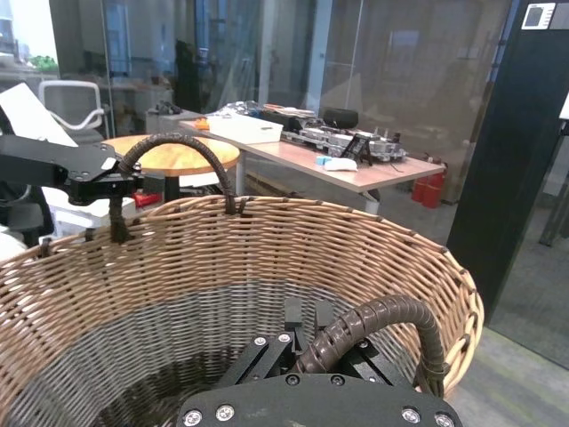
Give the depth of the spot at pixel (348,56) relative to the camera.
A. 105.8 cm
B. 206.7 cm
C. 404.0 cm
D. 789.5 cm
B

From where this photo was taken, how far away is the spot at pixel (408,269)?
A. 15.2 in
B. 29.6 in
A

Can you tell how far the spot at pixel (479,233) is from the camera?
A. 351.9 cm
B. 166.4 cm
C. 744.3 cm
B

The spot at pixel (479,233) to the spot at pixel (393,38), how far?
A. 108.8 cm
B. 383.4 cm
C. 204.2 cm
A

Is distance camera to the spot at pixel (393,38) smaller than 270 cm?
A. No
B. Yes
B

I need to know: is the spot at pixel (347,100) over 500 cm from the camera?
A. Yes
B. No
B

